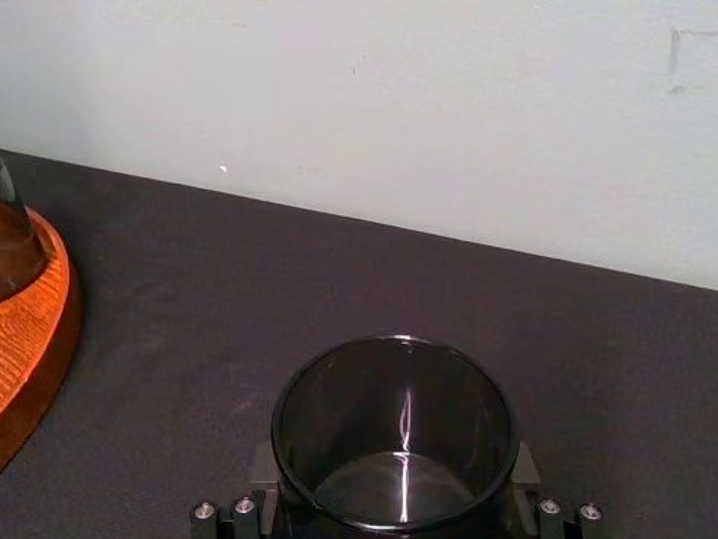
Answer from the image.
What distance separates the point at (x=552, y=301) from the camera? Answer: 29.7 cm
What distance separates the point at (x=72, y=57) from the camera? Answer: 40.8 cm
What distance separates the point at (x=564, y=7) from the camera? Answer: 26.3 cm
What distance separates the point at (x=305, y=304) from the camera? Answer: 30.3 cm
